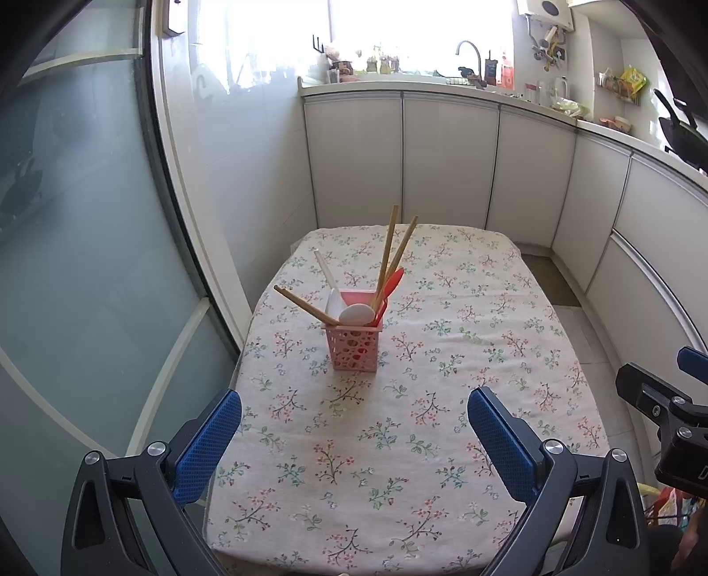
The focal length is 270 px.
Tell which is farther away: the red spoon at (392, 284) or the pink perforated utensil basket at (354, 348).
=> Probably the pink perforated utensil basket.
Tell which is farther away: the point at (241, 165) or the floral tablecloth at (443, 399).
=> Probably the point at (241, 165).
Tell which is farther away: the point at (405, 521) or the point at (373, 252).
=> Probably the point at (373, 252).
